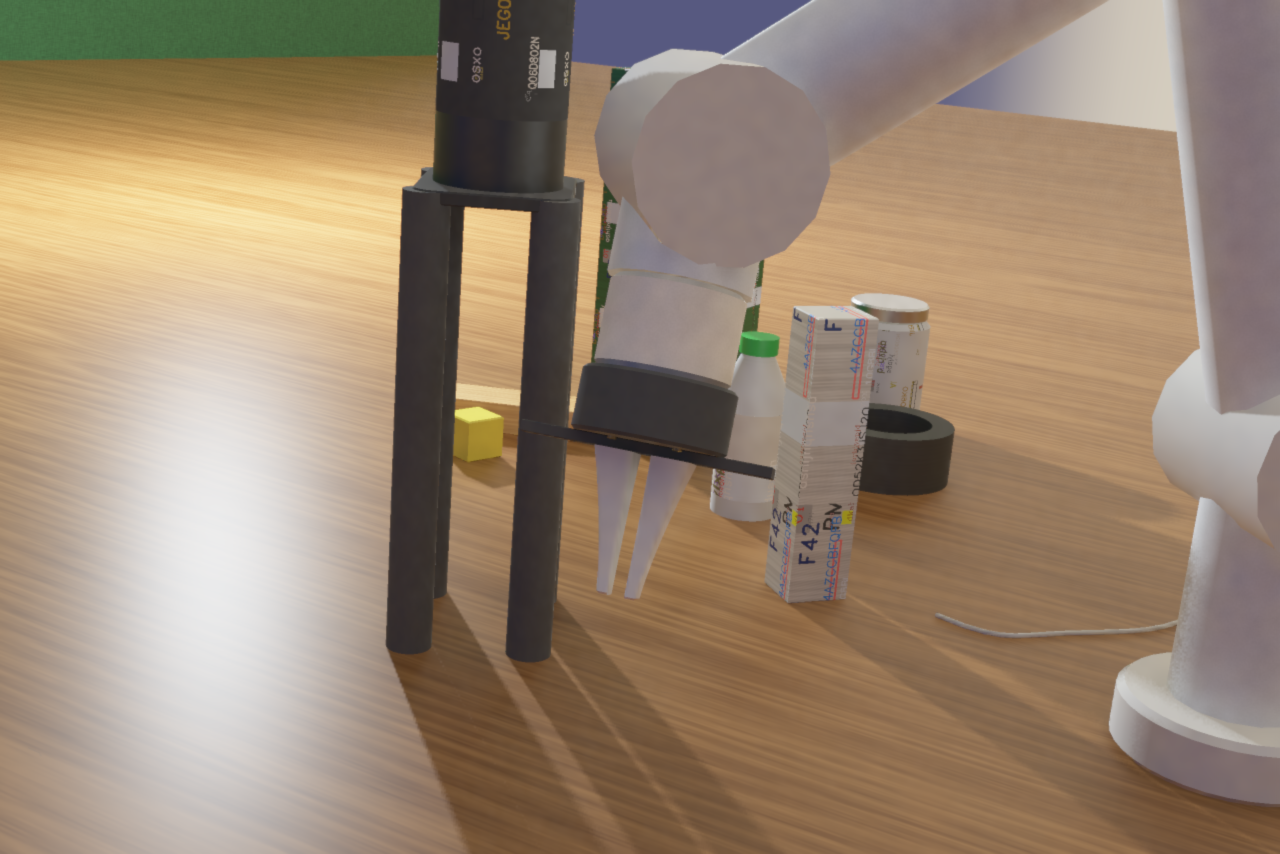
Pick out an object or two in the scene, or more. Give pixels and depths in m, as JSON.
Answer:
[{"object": "block", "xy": [477, 434], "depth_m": 1.330}]

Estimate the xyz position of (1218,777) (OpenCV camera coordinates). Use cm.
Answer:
(30.8, 18.7, 85.9)

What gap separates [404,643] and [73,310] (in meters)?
0.95

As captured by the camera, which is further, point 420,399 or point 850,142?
point 420,399

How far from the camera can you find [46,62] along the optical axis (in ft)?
15.34

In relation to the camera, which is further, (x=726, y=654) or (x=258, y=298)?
(x=258, y=298)

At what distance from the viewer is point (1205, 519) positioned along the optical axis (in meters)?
0.88

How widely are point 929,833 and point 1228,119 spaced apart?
1.248 feet

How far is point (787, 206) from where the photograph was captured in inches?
31.11

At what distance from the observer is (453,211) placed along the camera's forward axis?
3.212 feet

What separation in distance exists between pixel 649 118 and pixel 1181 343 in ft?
4.71

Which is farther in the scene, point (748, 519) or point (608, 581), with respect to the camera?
point (748, 519)

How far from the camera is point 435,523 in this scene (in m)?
0.95

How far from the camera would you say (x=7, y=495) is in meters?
1.17

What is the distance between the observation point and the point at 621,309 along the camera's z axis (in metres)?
0.80

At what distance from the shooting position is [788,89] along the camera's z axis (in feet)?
2.54

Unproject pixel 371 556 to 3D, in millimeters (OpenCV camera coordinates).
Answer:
(-185, 89, 1112)

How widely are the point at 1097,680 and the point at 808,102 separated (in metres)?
0.44
